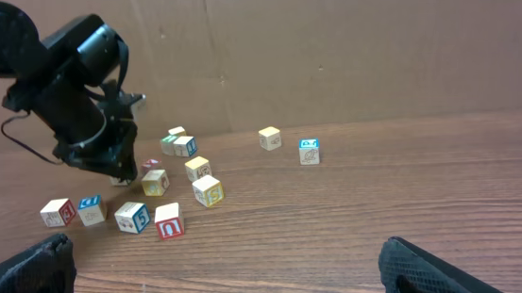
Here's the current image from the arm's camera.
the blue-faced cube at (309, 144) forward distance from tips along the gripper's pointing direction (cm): 36
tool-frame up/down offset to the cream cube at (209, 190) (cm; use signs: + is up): -17
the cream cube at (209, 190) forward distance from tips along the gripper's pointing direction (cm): 29
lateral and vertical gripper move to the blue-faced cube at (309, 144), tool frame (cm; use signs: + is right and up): (11, -14)
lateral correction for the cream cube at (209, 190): left
